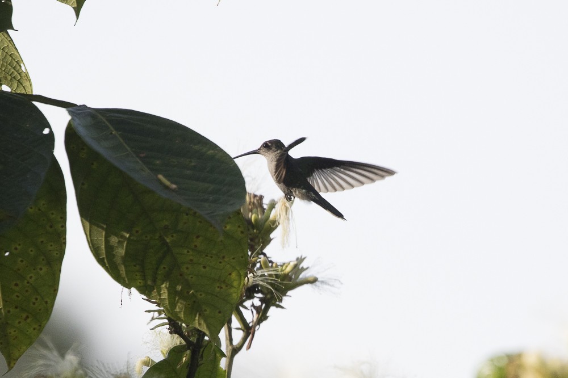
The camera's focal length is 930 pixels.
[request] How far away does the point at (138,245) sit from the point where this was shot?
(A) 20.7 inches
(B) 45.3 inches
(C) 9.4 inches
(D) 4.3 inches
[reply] (A)
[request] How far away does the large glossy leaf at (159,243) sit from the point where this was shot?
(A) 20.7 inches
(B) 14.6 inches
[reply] (A)
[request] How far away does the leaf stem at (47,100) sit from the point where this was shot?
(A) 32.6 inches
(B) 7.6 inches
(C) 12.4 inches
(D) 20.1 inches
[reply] (D)
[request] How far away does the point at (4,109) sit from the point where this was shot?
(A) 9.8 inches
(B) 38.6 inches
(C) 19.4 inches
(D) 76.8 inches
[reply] (C)
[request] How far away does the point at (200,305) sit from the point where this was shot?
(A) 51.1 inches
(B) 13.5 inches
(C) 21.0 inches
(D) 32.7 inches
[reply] (C)
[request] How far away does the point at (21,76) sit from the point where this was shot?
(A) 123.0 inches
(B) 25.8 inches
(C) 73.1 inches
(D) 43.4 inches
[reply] (B)
